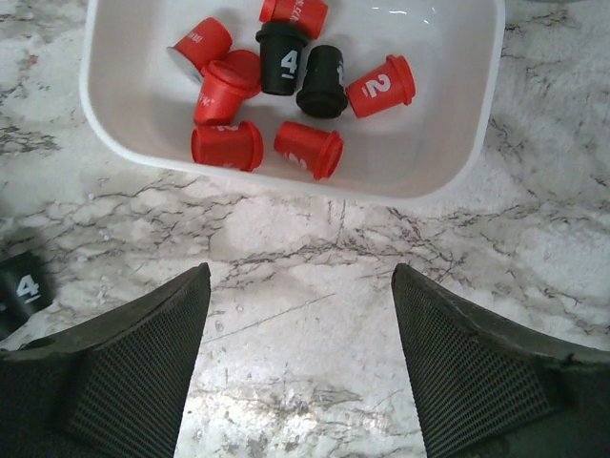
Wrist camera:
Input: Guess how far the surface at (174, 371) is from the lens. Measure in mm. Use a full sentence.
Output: The camera is separated from the surface at (174, 371) by 110 millimetres.
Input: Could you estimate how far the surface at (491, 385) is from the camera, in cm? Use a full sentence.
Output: The distance from the camera to the surface at (491, 385) is 7.1 centimetres.
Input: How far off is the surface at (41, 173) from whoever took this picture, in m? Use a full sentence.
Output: From the lens, the surface at (41, 173) is about 0.288 metres away.
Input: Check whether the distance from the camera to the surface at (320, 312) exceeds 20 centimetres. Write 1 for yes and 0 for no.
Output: 1
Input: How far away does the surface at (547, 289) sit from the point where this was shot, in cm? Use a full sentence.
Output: The surface at (547, 289) has a depth from the camera of 29.1 centimetres.
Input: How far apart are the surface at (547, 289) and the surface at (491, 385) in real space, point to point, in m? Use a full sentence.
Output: Measured point to point, the surface at (547, 289) and the surface at (491, 385) are 0.269 metres apart.
